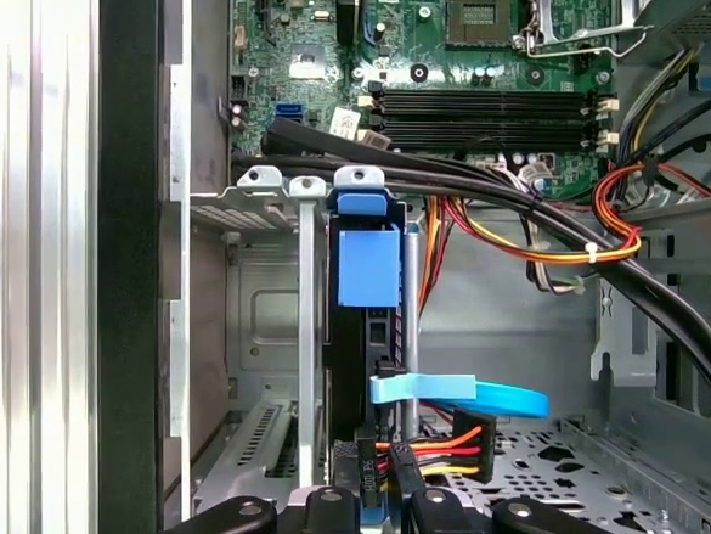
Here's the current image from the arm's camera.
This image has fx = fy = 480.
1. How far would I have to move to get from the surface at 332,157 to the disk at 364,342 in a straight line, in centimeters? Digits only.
10.8
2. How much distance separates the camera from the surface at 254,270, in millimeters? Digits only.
317
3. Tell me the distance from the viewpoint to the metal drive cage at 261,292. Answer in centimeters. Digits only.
31.8
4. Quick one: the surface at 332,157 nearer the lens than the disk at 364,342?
no
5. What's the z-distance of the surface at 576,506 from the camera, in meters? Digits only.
0.213
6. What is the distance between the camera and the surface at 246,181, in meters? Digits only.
0.163
